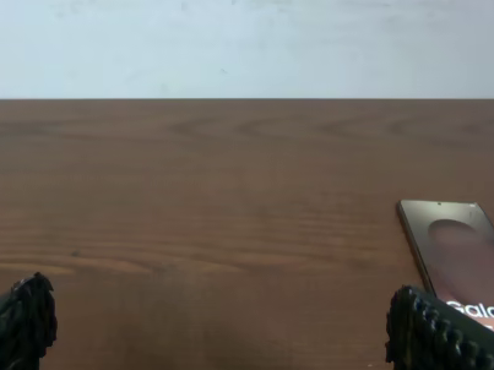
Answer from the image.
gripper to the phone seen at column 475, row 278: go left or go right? Should be right.
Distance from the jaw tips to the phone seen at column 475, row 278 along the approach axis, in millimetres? Roughly 174 mm.
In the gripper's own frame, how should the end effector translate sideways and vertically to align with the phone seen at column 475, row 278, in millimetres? The gripper should go 201 mm to the right and 146 mm down.
